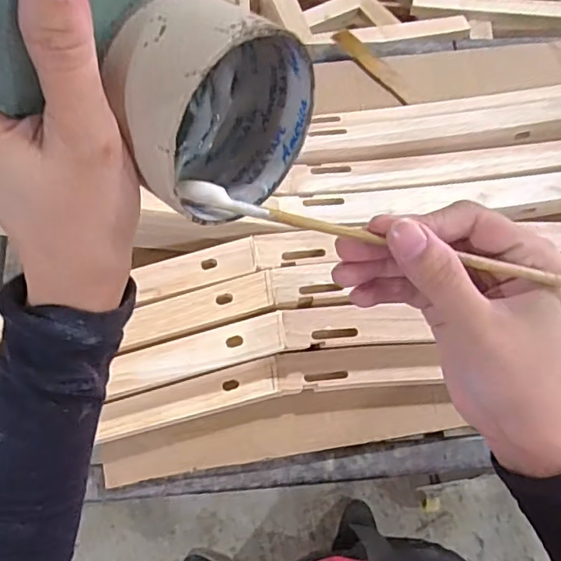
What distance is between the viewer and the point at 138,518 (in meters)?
1.269

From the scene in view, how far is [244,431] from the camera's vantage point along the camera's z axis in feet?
2.207

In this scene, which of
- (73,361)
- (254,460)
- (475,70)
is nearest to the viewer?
(73,361)

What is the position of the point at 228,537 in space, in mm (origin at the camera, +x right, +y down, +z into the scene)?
(-120, 590, 1277)

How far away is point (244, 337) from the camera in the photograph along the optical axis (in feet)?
1.986

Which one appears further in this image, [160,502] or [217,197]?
[160,502]

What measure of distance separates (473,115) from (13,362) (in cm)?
67.5

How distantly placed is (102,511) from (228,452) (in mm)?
754

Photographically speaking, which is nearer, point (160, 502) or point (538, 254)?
point (538, 254)

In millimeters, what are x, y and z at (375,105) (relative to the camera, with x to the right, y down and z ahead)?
(144, -265, 842)

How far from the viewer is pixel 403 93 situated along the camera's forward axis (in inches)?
33.18

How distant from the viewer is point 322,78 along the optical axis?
866 millimetres

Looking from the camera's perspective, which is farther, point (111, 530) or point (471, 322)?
point (111, 530)

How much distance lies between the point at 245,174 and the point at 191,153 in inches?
1.14

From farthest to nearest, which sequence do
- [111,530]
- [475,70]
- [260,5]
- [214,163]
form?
1. [260,5]
2. [111,530]
3. [475,70]
4. [214,163]

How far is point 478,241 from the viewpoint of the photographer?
10.04 inches

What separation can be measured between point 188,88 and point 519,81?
855mm

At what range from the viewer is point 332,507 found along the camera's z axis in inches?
51.56

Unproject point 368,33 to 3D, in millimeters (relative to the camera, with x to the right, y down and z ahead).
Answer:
(213, -595, 1342)

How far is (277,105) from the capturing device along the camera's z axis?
0.835 ft

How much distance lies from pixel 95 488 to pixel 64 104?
581 millimetres

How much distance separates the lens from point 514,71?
2.928ft

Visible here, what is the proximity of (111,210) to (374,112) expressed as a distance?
2.225 ft
